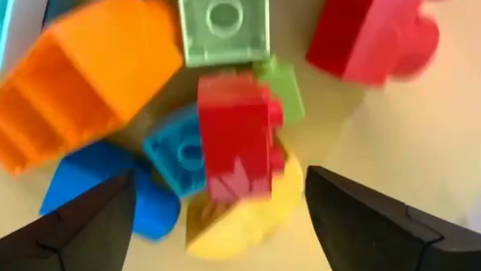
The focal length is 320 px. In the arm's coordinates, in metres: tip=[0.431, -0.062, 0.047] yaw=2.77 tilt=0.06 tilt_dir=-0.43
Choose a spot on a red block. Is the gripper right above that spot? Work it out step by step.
Red block: at (236, 137)
Spot straight below the gripper: (228, 185)
Offset right in the picture ≈ 0.001 m
Offset up in the picture ≈ 0.022 m
Picture right, in the arm's axes = (cos(yaw), sin(yaw)) = (cos(2.77), sin(2.77)) = (-0.932, 0.363)
Picture up, in the arm's axes = (-sin(yaw), cos(yaw)) = (-0.363, -0.932)
Move = offset right · picture right + offset up · picture up = 0.001 · (-0.932, 0.363) + 0.022 · (-0.363, -0.932) = (-0.009, -0.020) m
Target = tip + move = (0.431, -0.062) + (-0.009, -0.020) = (0.422, -0.082) m
Distance to move = √((-0.009)² + (-0.020)²) = 0.022 m
Lined up (within 0.02 m)? 0.022 ≥ 0.02, so no
